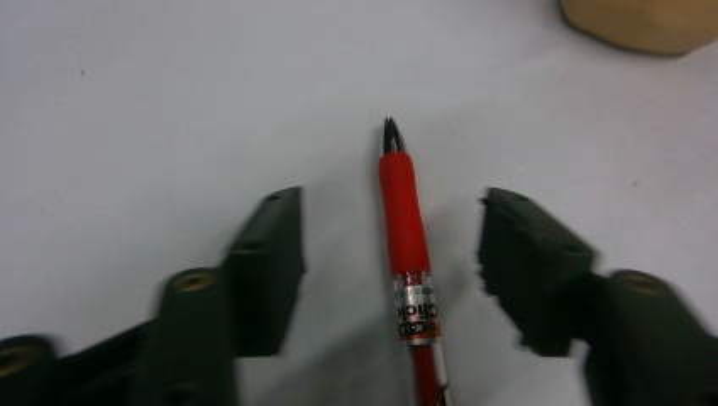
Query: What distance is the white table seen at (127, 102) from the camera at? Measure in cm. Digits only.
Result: 14
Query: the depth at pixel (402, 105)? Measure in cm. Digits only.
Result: 14
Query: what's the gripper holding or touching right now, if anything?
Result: nothing, it's open
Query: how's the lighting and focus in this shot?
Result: dim and a bit soft, gripper blurry
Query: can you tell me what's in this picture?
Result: a red click pen lies on a pale surface between two dark gripper fingers, with part of a tan object at the top right.
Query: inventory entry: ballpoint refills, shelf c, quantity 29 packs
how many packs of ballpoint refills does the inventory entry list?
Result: it lists 29 packs.
